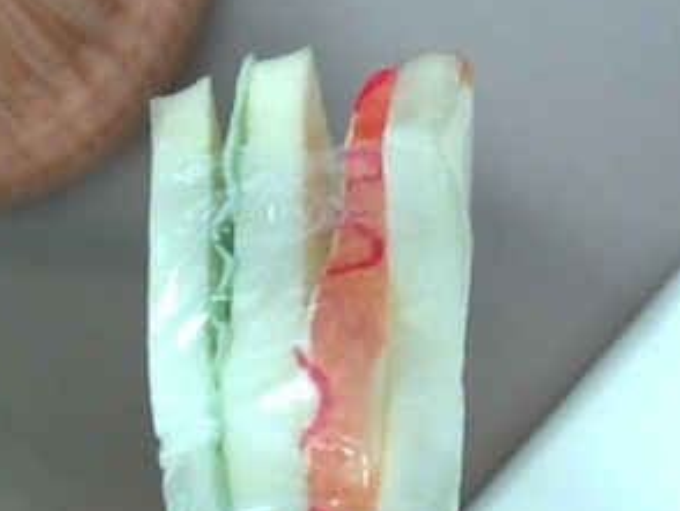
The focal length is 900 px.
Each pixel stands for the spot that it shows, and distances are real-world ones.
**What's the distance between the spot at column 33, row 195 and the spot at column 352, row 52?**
Straight line: 183 mm.

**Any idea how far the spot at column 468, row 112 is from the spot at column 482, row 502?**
Just about 395 mm.

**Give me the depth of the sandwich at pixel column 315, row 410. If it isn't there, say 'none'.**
The depth is 126 mm.

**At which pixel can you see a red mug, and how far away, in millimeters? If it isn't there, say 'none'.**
none

